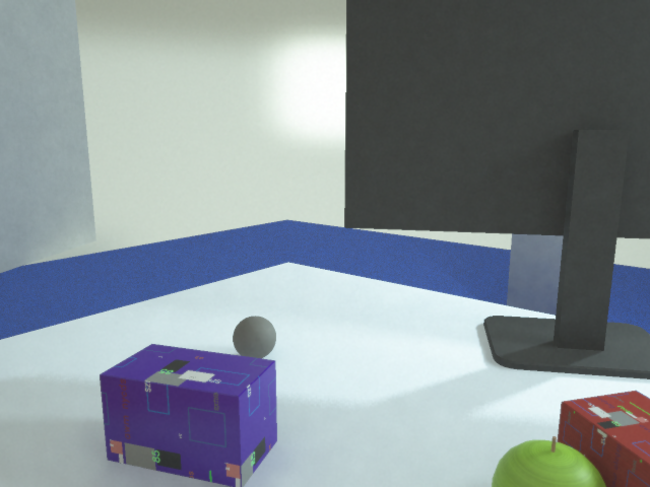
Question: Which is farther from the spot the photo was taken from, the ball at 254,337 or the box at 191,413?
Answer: ball

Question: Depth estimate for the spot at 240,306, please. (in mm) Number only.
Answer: 843

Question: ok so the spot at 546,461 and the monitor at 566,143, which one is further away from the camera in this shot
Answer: monitor at 566,143

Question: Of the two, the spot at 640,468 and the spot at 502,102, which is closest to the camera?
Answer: spot at 640,468

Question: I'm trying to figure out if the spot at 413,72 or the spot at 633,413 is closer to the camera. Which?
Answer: spot at 633,413

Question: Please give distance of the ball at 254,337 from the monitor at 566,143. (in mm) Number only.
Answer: 443

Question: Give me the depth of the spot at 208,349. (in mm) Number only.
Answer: 675

